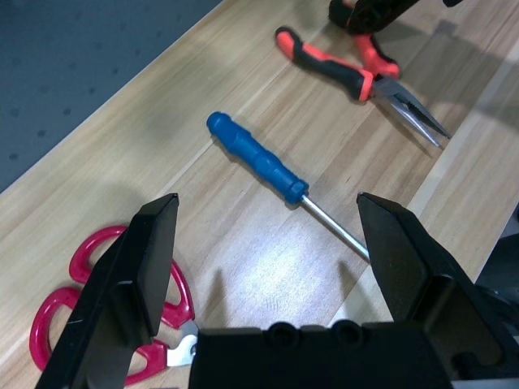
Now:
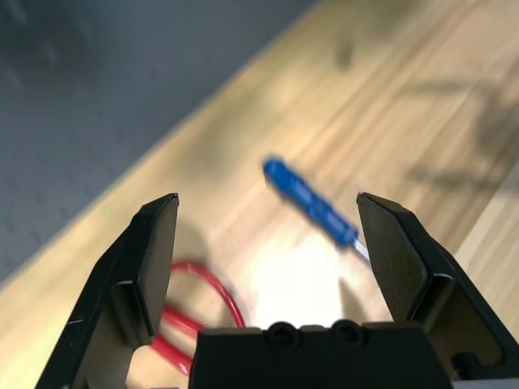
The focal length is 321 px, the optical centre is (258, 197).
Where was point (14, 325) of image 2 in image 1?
out of view
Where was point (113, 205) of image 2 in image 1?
[44, 171]
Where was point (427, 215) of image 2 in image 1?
[381, 165]
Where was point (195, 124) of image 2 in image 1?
[137, 81]
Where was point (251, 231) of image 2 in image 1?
[196, 191]
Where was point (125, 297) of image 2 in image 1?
on the gripper
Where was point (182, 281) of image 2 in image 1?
hidden
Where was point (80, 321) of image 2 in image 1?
on the gripper
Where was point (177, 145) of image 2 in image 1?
[117, 104]
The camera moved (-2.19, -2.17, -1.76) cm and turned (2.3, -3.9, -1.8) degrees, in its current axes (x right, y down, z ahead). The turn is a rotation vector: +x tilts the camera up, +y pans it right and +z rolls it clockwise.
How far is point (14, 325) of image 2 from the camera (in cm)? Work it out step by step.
In image 1: out of view, so can't triangulate
Estimated depth ≈ 23.5 cm
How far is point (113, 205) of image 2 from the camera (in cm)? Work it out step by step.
In image 1: (44, 171)
Lens distortion: small
Corrected for the turn = (44, 171) rotated by (-2.3, 3.9, 1.8) degrees = (75, 179)
Parallax in x = 75 − 113 = -38 px
Pixels from centre = 75 − 258 = -183 px
Depth = (focal length × move right − pixels from centre × move ahead) ÷ parallax = (321 × (-2.19) − (-183) × (-1.76)) ÷ (-38) = (-702.99 − 322.08) ÷ (-38) = -1025.07 ÷ (-38) = 27.0 cm
